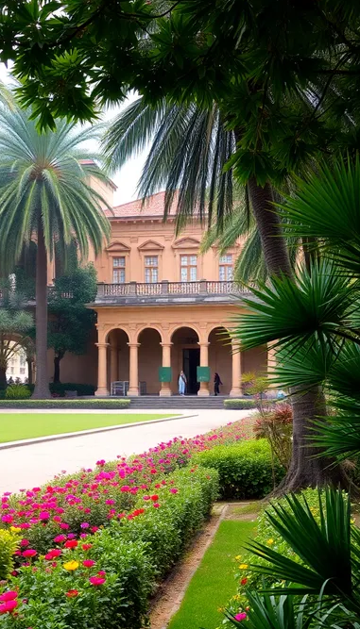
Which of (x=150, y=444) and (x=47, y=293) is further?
(x=47, y=293)

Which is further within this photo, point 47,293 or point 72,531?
point 47,293

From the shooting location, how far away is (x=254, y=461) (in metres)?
9.18

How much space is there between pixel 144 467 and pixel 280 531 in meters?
6.77

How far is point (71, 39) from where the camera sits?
6.90 feet

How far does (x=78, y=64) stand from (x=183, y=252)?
1581 inches

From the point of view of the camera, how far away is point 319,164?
1.98 m

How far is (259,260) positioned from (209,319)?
22.3 m

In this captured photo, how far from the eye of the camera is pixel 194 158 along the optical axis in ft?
39.2

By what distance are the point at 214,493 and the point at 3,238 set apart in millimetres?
26279

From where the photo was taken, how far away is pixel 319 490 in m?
2.03

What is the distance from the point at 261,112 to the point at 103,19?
0.71m

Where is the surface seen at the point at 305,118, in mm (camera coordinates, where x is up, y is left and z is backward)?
(784, -502, -2651)

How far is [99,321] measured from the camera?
130 feet

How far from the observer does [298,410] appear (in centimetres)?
769

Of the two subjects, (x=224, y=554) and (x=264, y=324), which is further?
(x=224, y=554)

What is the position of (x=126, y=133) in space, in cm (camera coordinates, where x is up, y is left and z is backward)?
(352, 104, -1290)

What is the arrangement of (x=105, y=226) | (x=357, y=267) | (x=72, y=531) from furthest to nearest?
(x=105, y=226) > (x=72, y=531) > (x=357, y=267)

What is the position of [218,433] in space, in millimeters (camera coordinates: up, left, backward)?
(-2475, -805, -13702)

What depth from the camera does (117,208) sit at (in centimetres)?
4461

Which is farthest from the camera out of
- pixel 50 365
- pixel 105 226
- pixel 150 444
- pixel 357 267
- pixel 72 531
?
pixel 50 365

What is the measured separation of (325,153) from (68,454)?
1107 centimetres

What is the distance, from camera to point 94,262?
42.8 metres
